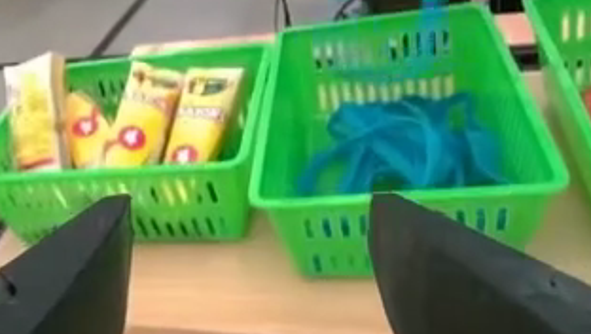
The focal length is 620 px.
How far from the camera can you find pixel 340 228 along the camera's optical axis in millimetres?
248

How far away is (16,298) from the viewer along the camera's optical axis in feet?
0.212

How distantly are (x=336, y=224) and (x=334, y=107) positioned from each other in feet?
0.430

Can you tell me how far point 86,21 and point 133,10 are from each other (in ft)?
0.907

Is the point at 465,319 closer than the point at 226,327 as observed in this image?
Yes

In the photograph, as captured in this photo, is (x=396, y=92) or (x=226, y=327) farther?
(x=396, y=92)

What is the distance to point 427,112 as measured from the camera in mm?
329

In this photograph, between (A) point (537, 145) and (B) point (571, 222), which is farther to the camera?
(B) point (571, 222)

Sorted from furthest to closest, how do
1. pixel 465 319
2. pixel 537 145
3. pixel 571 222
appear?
pixel 571 222 > pixel 537 145 > pixel 465 319

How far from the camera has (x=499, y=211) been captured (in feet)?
0.770

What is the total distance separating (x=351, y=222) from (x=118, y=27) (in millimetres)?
2934

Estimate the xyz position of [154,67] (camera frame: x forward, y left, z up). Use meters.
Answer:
(0.343, 0.081, 0.057)

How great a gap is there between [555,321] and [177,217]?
23.8cm

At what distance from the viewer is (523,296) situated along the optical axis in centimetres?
7.4

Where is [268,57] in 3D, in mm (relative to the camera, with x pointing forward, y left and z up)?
(330, 15, 59)

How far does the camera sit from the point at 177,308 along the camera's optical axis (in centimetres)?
27.7

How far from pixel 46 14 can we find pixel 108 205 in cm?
359.0

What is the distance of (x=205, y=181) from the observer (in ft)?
0.885

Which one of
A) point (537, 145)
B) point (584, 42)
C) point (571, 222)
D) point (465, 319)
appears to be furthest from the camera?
point (584, 42)

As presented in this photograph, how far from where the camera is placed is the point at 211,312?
0.273 m

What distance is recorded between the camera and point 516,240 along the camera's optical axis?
25.0 cm

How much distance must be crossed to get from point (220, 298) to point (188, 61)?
14.0 centimetres

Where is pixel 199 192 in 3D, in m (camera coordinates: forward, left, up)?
(0.276, 0.043, -0.011)
